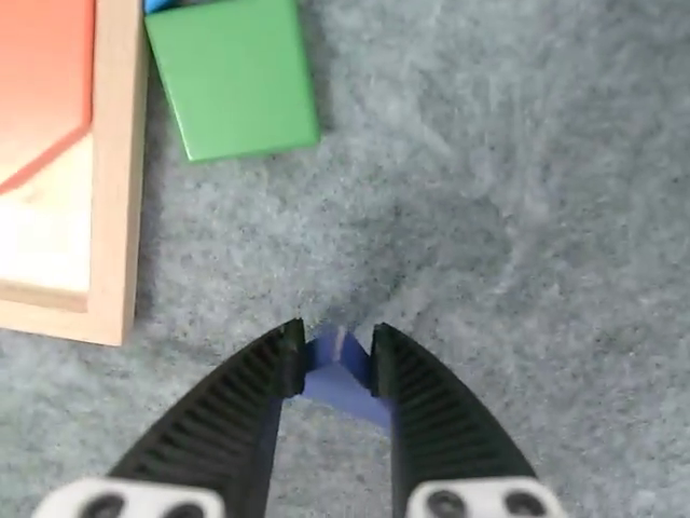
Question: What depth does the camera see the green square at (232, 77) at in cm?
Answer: 12.0

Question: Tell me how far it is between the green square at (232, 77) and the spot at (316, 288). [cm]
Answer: 6.4

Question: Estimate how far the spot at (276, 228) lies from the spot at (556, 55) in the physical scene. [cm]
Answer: 8.7

